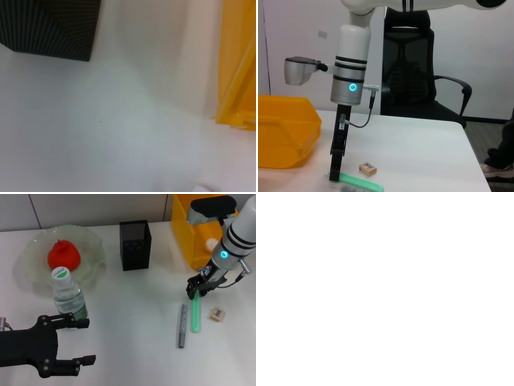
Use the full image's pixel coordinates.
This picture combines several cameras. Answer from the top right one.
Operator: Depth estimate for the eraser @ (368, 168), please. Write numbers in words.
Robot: Fifty centimetres.
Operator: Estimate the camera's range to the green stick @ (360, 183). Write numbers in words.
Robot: Forty-six centimetres.
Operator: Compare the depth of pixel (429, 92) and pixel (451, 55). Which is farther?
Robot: Pixel (451, 55).
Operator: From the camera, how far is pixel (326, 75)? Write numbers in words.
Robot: Eighty-six centimetres.
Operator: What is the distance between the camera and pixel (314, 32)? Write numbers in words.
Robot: Eighty-two centimetres.
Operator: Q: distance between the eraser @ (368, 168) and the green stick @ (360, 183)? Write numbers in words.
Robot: Four centimetres.
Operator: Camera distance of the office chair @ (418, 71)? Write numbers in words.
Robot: One hundred eighty-eight centimetres.
